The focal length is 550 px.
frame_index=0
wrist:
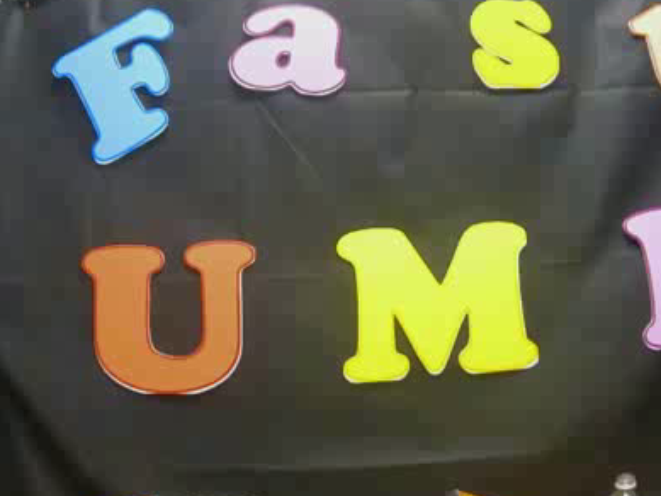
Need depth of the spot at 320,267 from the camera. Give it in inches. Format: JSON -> {"estimate_in": 36.7}
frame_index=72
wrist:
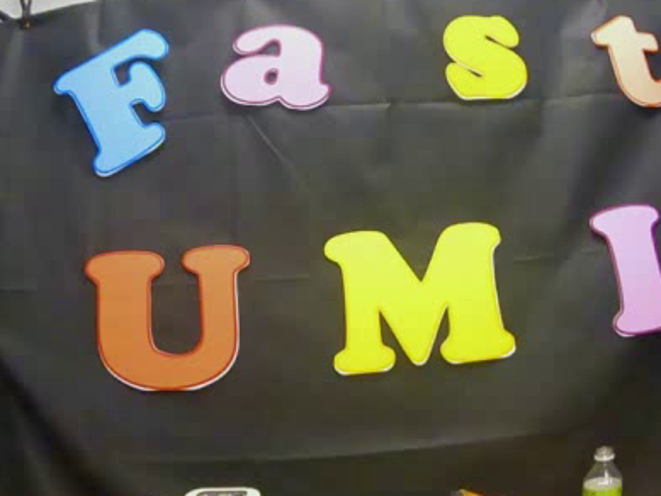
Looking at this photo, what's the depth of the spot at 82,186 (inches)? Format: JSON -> {"estimate_in": 39.8}
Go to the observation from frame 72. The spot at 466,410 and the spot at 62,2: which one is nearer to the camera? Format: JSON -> {"estimate": "spot at 466,410"}
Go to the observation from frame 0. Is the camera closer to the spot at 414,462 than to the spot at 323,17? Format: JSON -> {"estimate": true}
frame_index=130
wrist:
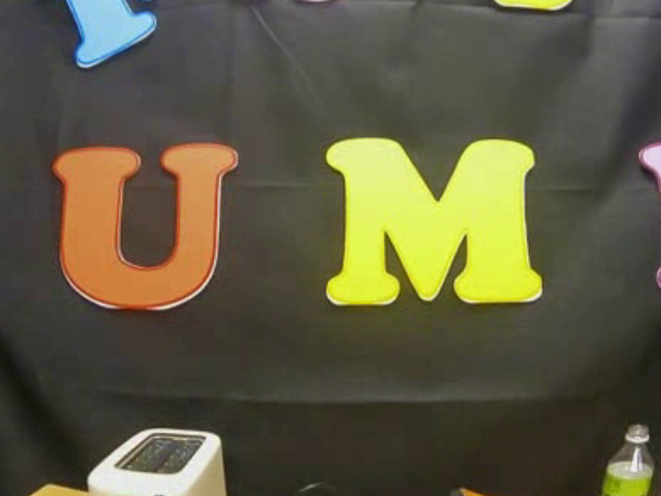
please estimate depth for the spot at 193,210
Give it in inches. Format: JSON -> {"estimate_in": 32.7}
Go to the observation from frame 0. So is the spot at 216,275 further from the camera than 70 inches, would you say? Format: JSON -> {"estimate": false}
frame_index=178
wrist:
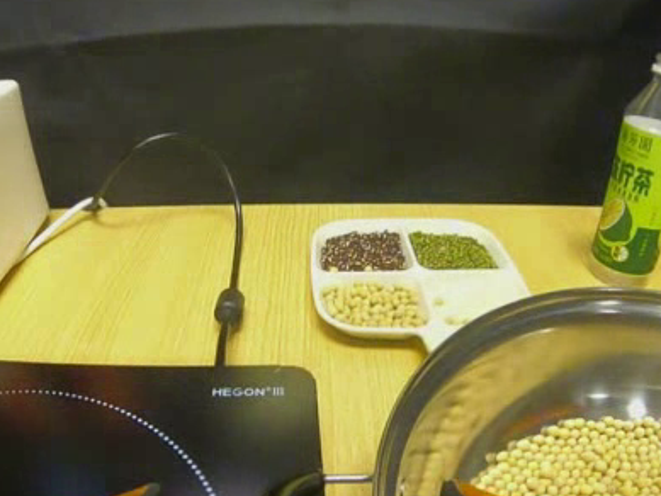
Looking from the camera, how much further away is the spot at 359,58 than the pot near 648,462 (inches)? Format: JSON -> {"estimate_in": 13.4}
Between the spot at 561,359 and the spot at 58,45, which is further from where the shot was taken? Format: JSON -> {"estimate": "spot at 58,45"}
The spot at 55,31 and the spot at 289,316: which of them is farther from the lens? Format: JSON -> {"estimate": "spot at 55,31"}
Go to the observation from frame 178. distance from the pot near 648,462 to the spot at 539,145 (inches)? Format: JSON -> {"estimate_in": 18.4}
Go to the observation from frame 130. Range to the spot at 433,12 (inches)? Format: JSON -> {"estimate_in": 33.9}
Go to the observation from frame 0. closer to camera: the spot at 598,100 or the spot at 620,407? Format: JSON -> {"estimate": "spot at 620,407"}
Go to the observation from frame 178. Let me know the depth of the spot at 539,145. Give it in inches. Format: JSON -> {"estimate_in": 23.4}
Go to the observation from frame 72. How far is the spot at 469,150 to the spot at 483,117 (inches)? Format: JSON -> {"estimate_in": 3.6}
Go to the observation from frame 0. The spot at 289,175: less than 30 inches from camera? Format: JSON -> {"estimate": false}
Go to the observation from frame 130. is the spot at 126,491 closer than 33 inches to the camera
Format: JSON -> {"estimate": true}
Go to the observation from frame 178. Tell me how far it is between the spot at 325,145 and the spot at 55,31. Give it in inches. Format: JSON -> {"estimate_in": 13.7}
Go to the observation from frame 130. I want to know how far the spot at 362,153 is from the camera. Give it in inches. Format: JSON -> {"estimate_in": 33.0}
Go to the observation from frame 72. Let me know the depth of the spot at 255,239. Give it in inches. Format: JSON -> {"estimate_in": 39.6}
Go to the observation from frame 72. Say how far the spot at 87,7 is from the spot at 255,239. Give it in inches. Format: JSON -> {"estimate_in": 32.1}
